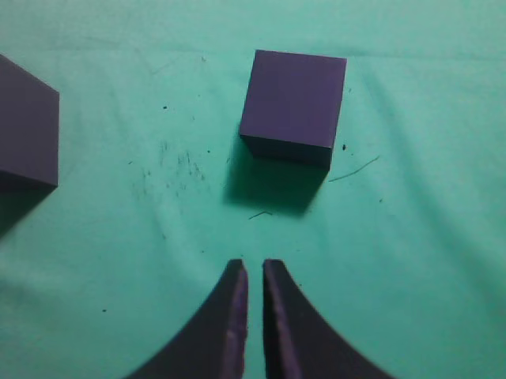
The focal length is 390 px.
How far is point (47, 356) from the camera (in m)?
0.28
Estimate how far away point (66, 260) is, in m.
0.29
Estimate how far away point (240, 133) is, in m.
0.23
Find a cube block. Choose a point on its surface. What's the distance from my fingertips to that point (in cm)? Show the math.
Where the fingertips would meet: at (251, 256), depth ≈ 12.1 cm
Cube block: at (292, 106), depth ≈ 23.3 cm
Ahead = object depth - fingertip depth = 23.3 - 12.1 = 11.2 cm
Right of the fingertips ≈ 2.4 cm
Down from the fingertips ≈ -6.6 cm
Total distance = √(ahead² + right² + down²) = √(11.2² + 2.4² + (-6.6)²) = 13.2 cm
